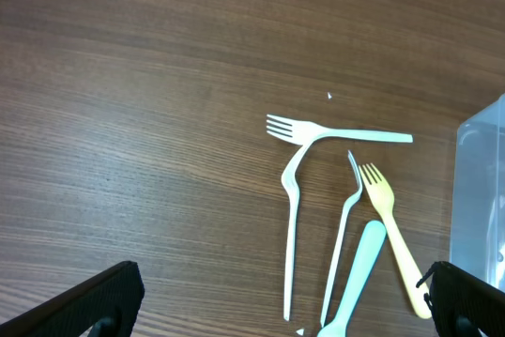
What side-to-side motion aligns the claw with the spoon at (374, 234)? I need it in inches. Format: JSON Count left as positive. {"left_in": -3.4}
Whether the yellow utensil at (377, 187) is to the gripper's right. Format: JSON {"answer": true}
